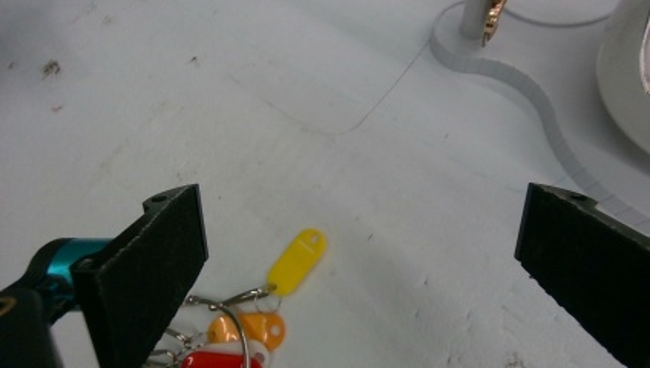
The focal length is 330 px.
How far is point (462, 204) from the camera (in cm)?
21.0
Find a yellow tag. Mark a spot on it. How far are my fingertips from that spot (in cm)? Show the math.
Where the fingertips would meet: pixel (351, 203), depth ≈ 11.2 cm
Yellow tag: pixel (299, 258), depth ≈ 21.4 cm
Ahead = object depth - fingertip depth = 21.4 - 11.2 = 10.2 cm
Right of the fingertips ≈ -2.5 cm
Down from the fingertips ≈ 4.2 cm
Straight-line distance = √(ahead² + right² + down²) = √(10.2² + (-2.5)² + 4.2²) = 11.3 cm
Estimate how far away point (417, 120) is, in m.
0.237
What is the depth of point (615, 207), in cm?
19.0
